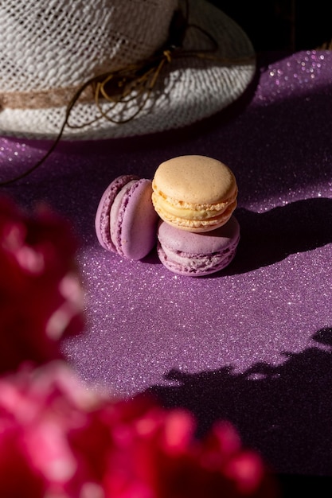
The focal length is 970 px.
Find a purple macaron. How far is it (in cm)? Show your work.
Pixel: (127, 217)
Edges: (126, 175), (128, 258)
Apparent span = sqrt((128 - 126)^2 + (258 - 175)^2) = 83 px
Real span ≈ 4.5 cm
Depth = focal length * real span / apparent span = 970 * 4.5 / 83 = 52.6 cm
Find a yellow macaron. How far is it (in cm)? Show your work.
Pixel: (194, 192)
Edges: (152, 184), (236, 200)
Apparent span = sqrt((236 - 152)^2 + (200 - 184)^2) = 86 px
Real span ≈ 4.4 cm
Depth = focal length * real span / apparent span = 970 * 4.4 / 86 = 49.6 cm
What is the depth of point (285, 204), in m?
0.579
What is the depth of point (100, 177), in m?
0.599
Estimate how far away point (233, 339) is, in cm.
49.5
